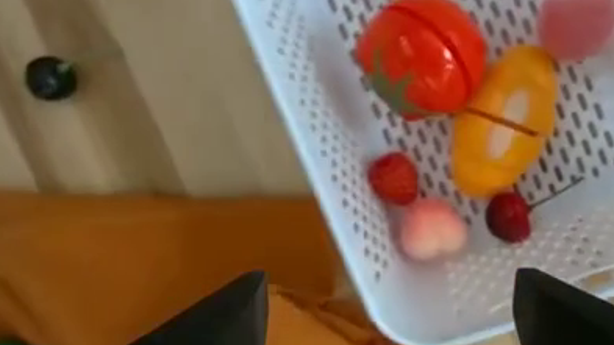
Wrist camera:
If someone said the strawberry at [392, 177] is to the right of the cherry at [508, 216] in this photo, would they be wrong? Answer: yes
If you counted objects on each side of the photo's vertical midline, which side's count, right or left, would include the orange fruit at [503, 119]? Answer: right
Bucketing x into two bins where bin 0 is the right half, which does the orange fruit at [503, 119] fall in, column 1 or column 0? Answer: column 0
After turning the picture upside down, would the strawberry at [392, 177] end up nearer the top edge than the orange fruit at [503, 119]? Answer: yes
If a sideways scanning beam hits the strawberry at [392, 177] after the cherry at [508, 216], is it travelling toward the left or right? Answer: left
Reading the picture upward from its lower edge, which comes last, the red tomato at [421, 55] or the cherry at [508, 216]? Answer: the red tomato
